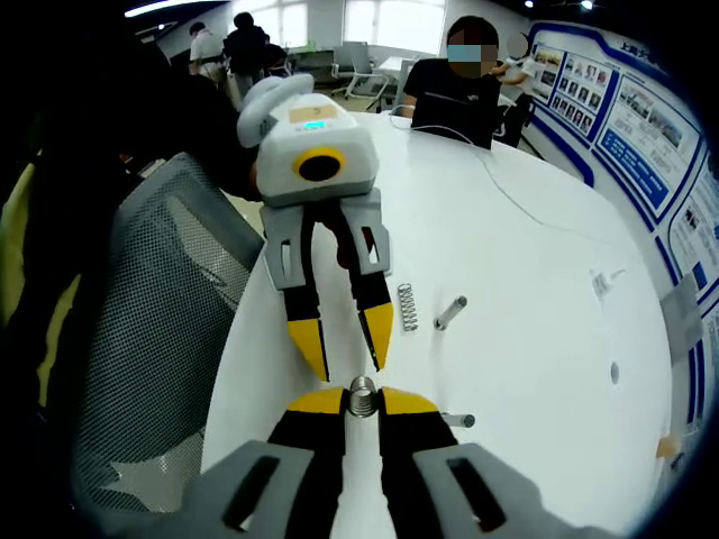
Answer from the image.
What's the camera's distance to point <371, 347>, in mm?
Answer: Approximately 157 mm.
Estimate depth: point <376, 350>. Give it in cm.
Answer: Somewhere near 15.5 cm.
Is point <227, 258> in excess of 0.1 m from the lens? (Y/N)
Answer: Y.
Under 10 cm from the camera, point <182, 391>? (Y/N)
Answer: N.
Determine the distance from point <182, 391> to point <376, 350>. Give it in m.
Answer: Roughly 0.225 m.
